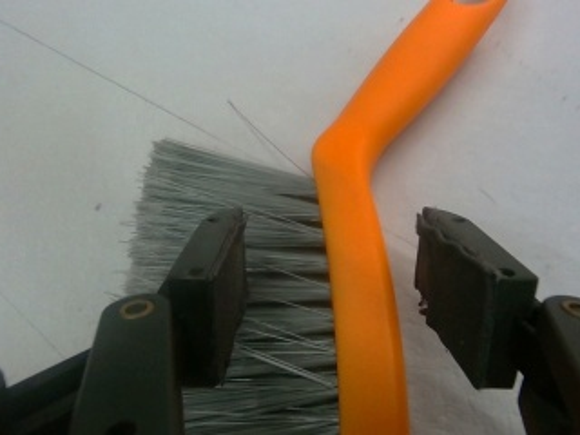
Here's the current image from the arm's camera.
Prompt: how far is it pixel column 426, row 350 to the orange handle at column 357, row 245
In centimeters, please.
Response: Approximately 4.0 cm

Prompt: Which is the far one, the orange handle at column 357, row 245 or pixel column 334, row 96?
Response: Pixel column 334, row 96

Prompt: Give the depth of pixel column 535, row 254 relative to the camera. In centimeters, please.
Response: Approximately 11.5 cm

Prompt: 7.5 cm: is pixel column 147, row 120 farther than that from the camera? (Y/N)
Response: Y

